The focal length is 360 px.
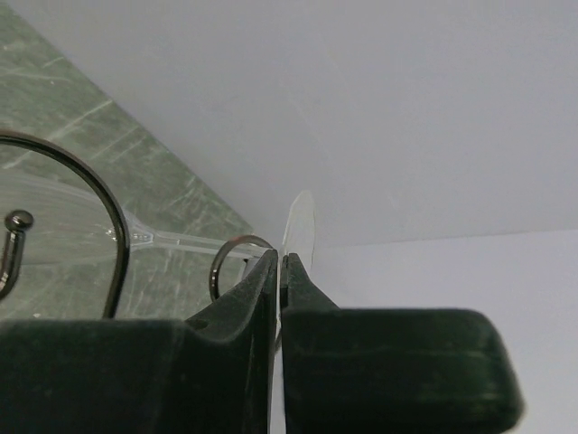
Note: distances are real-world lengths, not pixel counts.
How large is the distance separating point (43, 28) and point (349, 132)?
367 mm

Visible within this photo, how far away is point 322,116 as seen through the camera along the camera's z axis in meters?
0.415

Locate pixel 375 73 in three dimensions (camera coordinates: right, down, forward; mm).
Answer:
(79, -140, 353)

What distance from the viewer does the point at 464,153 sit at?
0.403 meters

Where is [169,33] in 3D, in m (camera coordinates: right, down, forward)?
(-0.133, -0.189, 0.369)

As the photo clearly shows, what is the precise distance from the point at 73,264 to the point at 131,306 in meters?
0.092

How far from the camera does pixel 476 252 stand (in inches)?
19.38

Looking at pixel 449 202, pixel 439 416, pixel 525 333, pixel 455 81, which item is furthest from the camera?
pixel 449 202

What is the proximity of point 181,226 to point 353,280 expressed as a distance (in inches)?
11.08

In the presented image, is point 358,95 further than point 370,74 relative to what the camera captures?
Yes

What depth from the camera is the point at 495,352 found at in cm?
3.3

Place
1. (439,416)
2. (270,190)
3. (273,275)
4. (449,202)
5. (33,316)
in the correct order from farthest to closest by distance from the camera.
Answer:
(270,190)
(449,202)
(33,316)
(273,275)
(439,416)

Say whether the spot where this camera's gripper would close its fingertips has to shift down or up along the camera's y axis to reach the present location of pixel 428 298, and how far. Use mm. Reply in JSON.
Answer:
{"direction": "down", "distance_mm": 100}

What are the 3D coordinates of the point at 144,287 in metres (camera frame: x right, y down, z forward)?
(-0.203, 0.099, 0.477)

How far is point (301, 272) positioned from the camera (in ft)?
0.377

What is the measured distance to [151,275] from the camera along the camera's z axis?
48.7 cm

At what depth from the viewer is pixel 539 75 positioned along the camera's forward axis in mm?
314

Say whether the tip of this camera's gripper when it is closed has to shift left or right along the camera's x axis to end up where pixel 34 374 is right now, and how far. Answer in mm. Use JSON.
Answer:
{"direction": "left", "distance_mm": 20}

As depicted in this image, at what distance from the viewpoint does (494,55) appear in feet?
1.014

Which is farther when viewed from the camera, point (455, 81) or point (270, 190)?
point (270, 190)

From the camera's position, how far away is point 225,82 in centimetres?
40.8

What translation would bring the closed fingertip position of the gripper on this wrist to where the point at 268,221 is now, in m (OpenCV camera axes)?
(-0.046, -0.003, 0.494)

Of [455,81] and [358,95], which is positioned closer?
[455,81]

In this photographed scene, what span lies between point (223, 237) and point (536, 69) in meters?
0.483

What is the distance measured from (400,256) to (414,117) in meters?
0.238

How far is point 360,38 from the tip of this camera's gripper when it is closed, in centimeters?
26.1

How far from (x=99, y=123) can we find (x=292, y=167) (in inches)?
10.06
